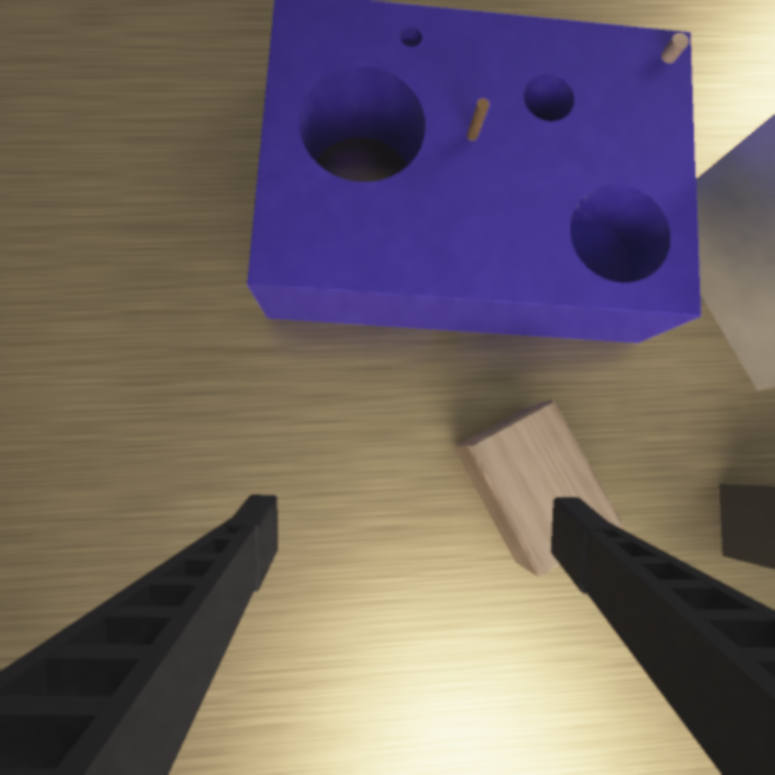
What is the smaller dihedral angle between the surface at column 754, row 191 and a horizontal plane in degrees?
90
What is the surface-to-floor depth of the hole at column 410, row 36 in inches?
0.2
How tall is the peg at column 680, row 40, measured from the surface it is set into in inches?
0.3
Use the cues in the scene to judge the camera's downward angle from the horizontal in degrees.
81
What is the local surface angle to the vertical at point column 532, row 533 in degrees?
90
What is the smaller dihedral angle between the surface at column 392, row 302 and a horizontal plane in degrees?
90
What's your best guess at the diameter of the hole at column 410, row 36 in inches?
0.4
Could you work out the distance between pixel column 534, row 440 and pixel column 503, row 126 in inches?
4.8
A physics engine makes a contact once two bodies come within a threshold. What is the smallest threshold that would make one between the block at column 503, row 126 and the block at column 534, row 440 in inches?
1.3
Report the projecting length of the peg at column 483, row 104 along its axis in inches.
0.7
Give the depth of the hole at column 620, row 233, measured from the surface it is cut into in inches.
1.2
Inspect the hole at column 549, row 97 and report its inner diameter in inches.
0.8
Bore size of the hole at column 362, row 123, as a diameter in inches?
1.9
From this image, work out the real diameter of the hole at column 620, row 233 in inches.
1.6
